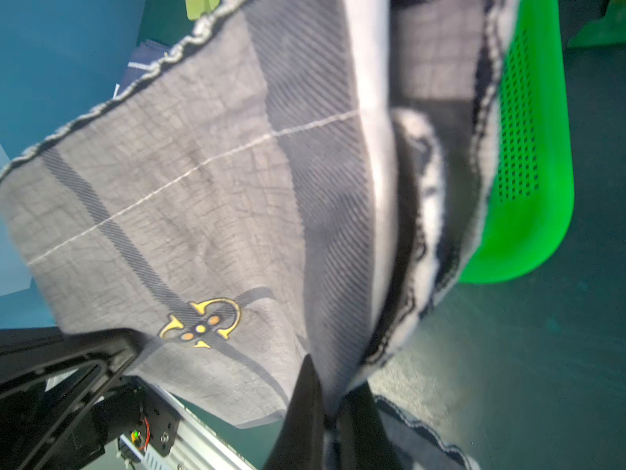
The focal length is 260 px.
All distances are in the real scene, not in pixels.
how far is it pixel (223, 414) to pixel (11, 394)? 10cm
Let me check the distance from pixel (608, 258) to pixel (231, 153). 35cm
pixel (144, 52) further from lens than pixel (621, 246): yep
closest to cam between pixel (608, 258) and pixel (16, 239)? pixel (16, 239)
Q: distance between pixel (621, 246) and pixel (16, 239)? 42cm
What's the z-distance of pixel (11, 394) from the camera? 11cm
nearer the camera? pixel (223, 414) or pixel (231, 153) pixel (231, 153)
